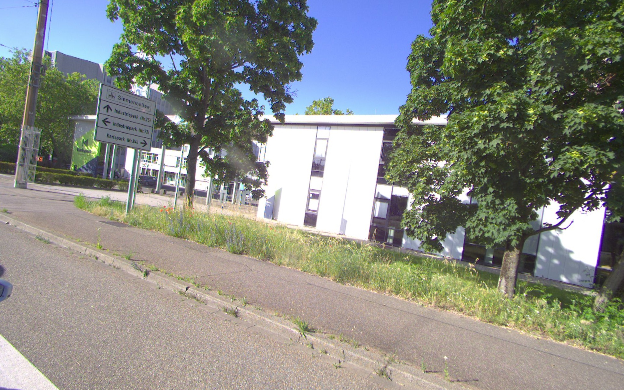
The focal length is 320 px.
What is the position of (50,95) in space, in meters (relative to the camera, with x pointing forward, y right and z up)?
(43.81, -35.95, 14.30)

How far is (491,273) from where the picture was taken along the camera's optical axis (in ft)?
50.4

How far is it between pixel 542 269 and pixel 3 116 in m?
58.8

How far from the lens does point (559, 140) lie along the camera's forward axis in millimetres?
5466

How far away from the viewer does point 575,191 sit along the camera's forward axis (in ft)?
19.1

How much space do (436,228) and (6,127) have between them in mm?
56805

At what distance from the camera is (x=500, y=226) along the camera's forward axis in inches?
246

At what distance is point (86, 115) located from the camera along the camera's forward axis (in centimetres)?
4559

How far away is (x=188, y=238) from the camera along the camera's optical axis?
8946mm

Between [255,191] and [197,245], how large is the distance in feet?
21.9

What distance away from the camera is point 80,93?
149 feet

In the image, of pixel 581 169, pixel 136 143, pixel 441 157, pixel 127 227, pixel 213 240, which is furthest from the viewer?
pixel 136 143

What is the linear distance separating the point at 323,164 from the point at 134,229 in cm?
2155

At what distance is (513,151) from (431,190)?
2238 mm

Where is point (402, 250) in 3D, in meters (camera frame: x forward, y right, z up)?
(19.45, 5.41, -2.75)

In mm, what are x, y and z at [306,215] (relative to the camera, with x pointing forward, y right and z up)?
(25101, -557, -884)

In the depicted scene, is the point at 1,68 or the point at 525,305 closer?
the point at 525,305

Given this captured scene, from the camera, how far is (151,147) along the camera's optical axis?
11.6m

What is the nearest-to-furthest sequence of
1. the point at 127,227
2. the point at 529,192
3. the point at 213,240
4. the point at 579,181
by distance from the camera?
the point at 579,181 → the point at 529,192 → the point at 213,240 → the point at 127,227

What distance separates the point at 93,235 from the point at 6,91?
175 feet

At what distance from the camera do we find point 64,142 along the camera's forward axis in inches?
1854

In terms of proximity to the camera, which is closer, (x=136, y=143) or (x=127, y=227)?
(x=127, y=227)
